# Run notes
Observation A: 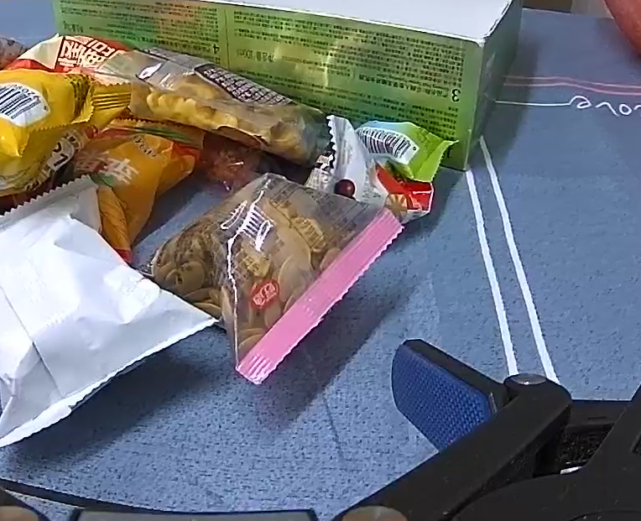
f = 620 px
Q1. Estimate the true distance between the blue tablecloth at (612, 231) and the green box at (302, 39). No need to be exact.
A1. roughly 173 millimeters

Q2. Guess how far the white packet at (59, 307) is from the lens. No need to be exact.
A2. roughly 166 millimeters

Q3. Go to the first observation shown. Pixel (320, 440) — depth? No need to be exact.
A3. roughly 179 millimeters

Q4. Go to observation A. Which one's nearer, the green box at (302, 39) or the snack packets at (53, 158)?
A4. the snack packets

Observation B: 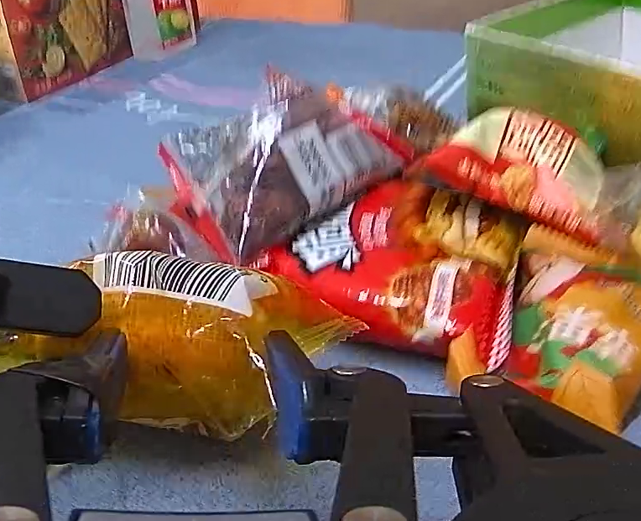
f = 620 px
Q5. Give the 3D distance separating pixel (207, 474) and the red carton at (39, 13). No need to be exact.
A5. roughly 409 millimeters

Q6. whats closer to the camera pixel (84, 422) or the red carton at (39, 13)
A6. pixel (84, 422)

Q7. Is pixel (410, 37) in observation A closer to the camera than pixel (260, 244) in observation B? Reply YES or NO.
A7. NO

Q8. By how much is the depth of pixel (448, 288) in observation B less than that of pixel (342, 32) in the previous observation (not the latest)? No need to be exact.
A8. 79 millimeters

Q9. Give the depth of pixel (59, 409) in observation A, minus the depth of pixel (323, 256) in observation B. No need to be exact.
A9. -56 millimeters

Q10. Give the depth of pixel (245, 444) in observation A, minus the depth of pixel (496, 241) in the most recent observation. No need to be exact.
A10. -41 millimeters

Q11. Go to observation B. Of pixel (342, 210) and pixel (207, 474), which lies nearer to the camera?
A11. pixel (207, 474)

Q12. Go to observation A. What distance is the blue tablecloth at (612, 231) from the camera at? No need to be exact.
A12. roughly 264 millimeters

